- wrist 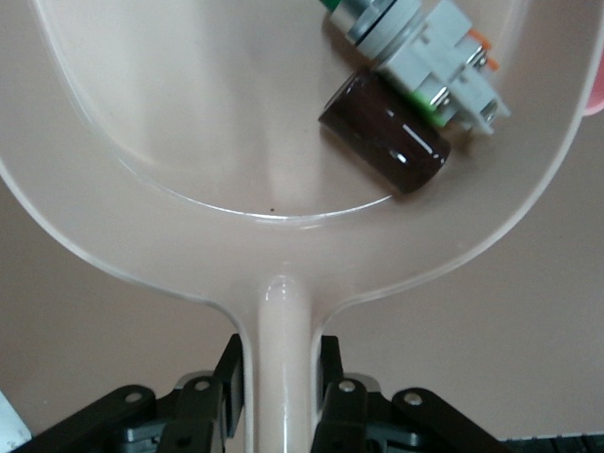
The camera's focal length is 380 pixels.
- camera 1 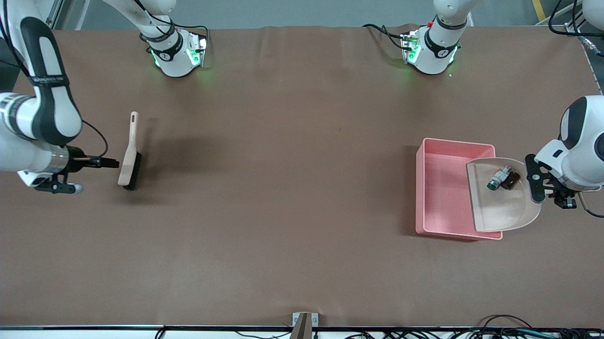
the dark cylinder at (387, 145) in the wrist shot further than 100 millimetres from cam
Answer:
yes
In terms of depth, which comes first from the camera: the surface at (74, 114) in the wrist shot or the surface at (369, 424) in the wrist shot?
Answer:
the surface at (369, 424) in the wrist shot
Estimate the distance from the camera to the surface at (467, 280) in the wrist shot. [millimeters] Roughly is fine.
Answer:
approx. 402 millimetres
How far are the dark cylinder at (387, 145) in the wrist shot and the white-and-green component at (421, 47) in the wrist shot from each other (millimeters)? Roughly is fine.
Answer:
approx. 43 millimetres
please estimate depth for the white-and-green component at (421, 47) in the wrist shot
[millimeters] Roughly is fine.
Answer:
approx. 161 millimetres
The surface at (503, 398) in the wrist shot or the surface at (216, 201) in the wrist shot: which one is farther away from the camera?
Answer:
the surface at (503, 398) in the wrist shot
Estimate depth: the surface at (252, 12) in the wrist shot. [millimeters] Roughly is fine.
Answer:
approx. 167 millimetres
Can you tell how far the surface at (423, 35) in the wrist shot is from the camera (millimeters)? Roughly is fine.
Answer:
approx. 160 millimetres
